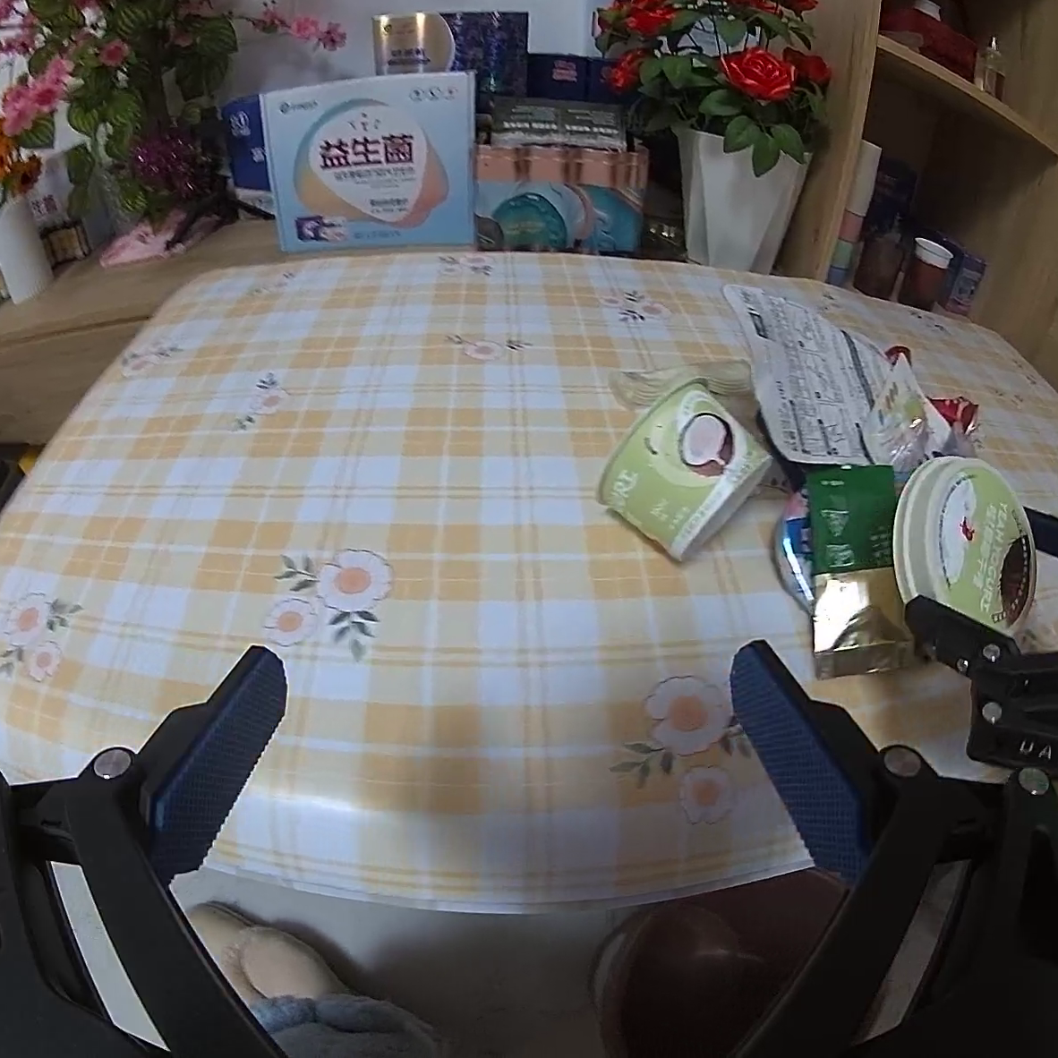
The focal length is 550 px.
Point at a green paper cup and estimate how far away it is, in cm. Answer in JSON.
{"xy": [688, 465], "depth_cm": 23.7}
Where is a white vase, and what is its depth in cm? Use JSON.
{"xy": [738, 215], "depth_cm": 57.0}
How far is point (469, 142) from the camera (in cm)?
57.5
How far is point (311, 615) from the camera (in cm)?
25.3
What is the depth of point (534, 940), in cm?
48.9
